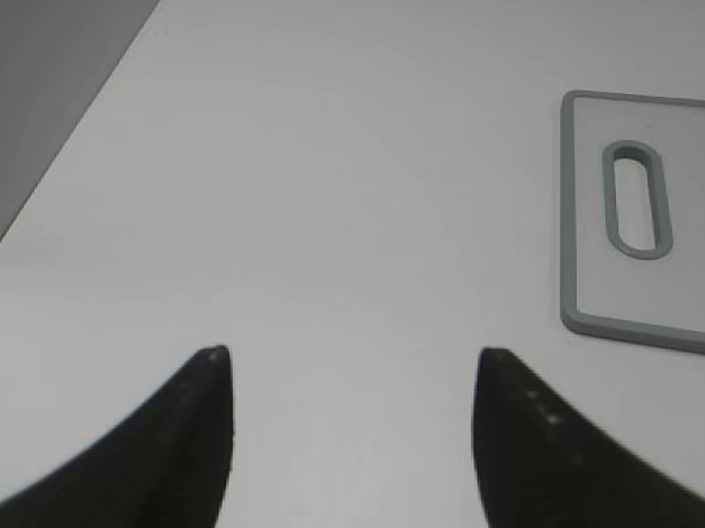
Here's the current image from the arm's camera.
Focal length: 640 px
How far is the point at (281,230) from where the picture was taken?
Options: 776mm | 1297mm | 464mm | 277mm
464mm
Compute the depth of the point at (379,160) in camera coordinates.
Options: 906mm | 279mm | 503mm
503mm
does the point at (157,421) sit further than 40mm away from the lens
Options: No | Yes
Yes
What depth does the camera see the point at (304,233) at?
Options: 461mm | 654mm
461mm
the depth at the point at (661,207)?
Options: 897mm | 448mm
448mm
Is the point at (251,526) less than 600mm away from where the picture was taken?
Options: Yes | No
Yes
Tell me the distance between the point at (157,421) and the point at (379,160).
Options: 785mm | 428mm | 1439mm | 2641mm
428mm
